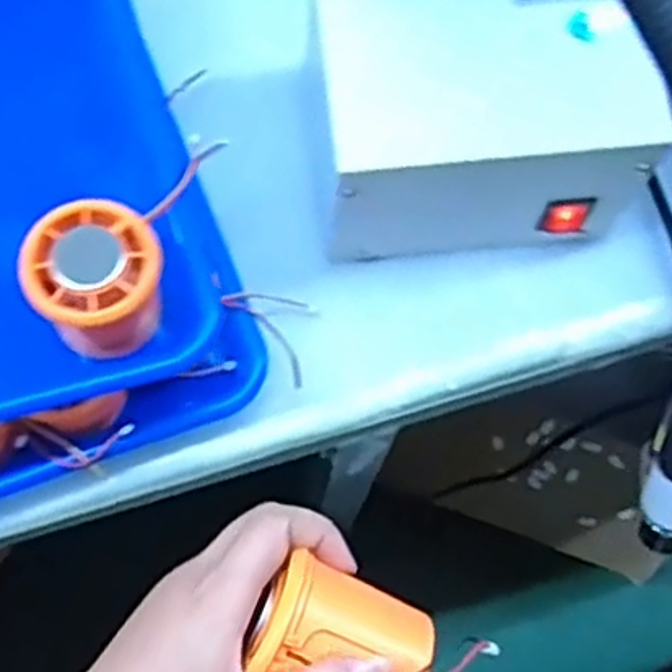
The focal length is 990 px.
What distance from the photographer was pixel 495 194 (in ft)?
1.651

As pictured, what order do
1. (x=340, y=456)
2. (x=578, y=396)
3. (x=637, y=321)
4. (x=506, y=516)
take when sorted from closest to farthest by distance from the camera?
(x=637, y=321), (x=340, y=456), (x=578, y=396), (x=506, y=516)

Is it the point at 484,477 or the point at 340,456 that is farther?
the point at 484,477

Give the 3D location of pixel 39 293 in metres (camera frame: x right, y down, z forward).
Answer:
(-0.125, -0.018, 0.411)

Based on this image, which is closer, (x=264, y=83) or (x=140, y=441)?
(x=140, y=441)

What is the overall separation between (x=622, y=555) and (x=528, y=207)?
59.5 centimetres

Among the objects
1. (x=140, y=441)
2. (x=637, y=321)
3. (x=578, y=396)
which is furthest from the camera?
(x=578, y=396)

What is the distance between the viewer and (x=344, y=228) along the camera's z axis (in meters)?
0.506

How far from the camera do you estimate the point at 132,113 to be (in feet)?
1.658

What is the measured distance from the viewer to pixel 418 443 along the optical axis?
983 mm

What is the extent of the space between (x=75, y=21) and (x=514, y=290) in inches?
11.07

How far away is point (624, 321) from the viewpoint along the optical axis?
0.563 m

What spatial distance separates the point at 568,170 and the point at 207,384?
210mm

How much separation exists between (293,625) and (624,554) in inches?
29.87

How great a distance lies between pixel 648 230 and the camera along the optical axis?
55.2 cm

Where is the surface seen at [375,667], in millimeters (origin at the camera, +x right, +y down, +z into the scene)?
(12, 105, 312)

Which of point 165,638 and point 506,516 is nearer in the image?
point 165,638

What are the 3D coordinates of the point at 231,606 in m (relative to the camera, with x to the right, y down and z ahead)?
(-0.034, 0.089, 0.322)

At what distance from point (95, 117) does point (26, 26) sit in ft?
0.197

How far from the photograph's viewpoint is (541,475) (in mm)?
985

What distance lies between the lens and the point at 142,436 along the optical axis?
1.573ft

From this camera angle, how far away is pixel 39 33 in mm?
506
